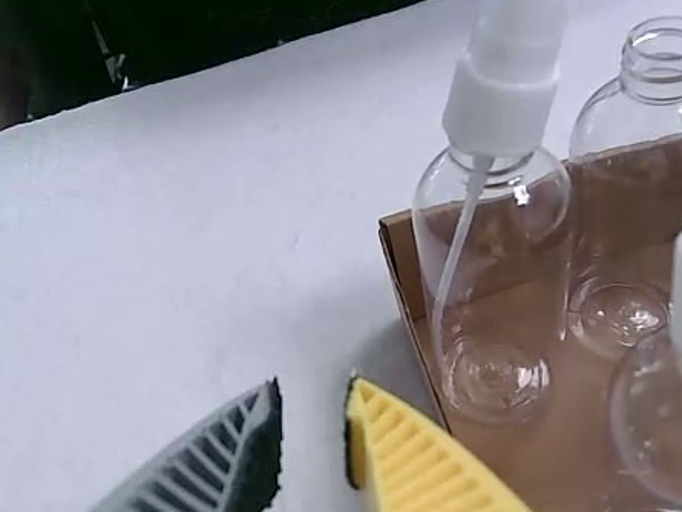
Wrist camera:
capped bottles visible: yes
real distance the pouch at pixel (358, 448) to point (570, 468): not found
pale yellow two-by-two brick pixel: can't see any pale yellow two-by-two brick
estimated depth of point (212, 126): 371 mm
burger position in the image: no burger in this image
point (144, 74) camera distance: 612 mm
